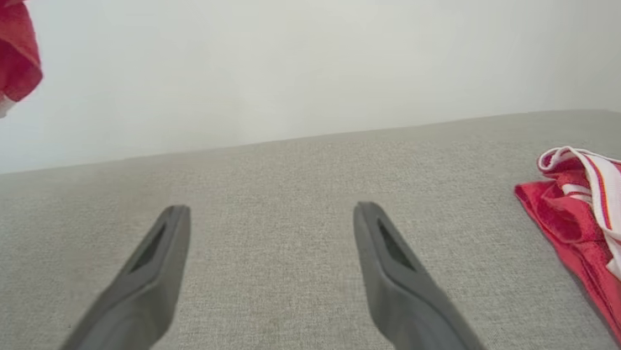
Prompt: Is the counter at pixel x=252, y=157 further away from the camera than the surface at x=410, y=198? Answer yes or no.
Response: yes

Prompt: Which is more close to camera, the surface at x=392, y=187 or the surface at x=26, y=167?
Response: surface at x=392, y=187

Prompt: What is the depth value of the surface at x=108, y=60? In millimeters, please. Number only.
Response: 593

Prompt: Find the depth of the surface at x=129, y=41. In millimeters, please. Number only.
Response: 583

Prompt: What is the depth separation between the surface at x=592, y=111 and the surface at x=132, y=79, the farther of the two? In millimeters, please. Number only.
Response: 108

